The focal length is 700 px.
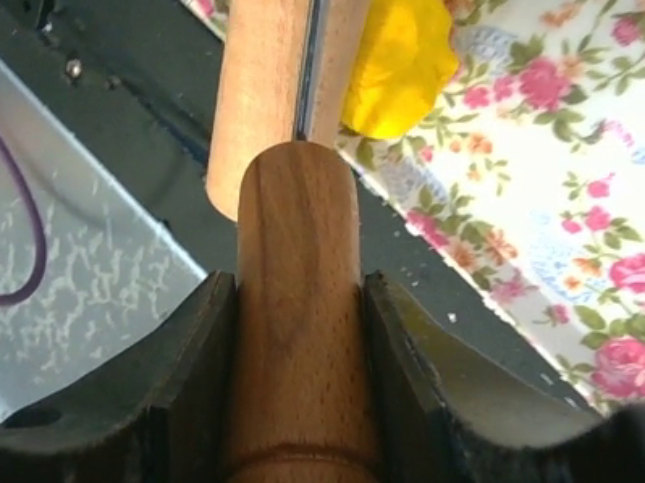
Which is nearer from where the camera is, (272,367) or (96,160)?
(272,367)

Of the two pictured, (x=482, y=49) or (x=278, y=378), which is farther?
(x=482, y=49)

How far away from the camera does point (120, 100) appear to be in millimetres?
360

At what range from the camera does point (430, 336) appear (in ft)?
0.342

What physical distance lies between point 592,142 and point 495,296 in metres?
0.077

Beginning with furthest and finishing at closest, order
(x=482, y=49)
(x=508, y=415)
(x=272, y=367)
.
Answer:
1. (x=482, y=49)
2. (x=272, y=367)
3. (x=508, y=415)

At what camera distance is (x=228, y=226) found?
35.6 centimetres

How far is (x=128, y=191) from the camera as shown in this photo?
0.390 meters

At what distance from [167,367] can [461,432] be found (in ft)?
0.137

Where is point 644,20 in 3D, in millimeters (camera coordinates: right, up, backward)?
(98, 68, -211)

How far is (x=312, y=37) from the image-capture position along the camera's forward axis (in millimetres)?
176

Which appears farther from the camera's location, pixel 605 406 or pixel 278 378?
pixel 605 406

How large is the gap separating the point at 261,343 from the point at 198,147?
0.242 m

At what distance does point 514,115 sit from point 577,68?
0.028m

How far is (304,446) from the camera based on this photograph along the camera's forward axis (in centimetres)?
10.3

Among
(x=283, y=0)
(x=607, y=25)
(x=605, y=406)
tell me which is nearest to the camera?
(x=283, y=0)

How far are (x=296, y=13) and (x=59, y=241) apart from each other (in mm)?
324

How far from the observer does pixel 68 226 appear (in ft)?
1.450

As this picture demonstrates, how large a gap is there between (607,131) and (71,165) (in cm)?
30.1

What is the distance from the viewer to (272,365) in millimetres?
116

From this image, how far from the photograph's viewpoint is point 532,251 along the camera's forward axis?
0.270 m

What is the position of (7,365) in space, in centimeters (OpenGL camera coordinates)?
(-26.8, -10.5, -59.1)

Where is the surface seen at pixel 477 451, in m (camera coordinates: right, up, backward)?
(0.011, -0.015, -0.050)
